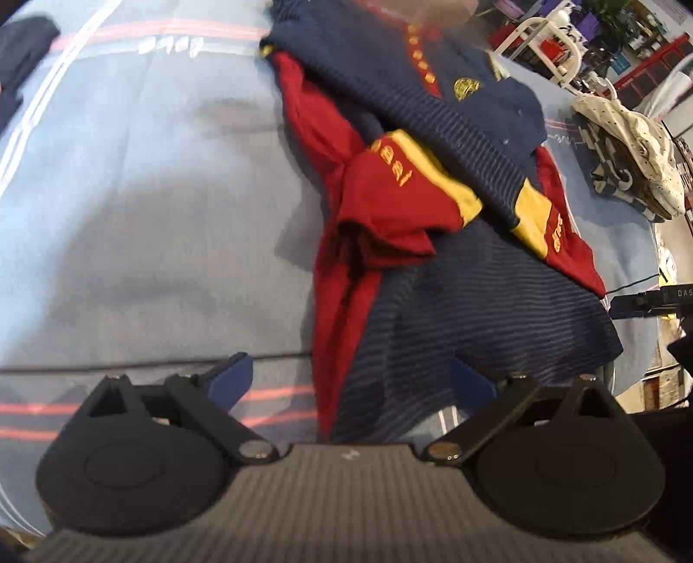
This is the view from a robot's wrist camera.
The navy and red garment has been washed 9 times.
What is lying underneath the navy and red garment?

A light blue sheet with pink and white lines is lying underneath the garment.

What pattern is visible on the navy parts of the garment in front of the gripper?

The navy parts of the garment have a pattern of thin stripes.

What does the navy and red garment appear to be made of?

The garment appears to be made of soft fabric.

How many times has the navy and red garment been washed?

The navy and red garment has been washed 9 times.

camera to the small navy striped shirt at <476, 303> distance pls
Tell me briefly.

It's about 0.230 m away.

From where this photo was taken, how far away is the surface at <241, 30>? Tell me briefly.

It's about 0.260 m away.

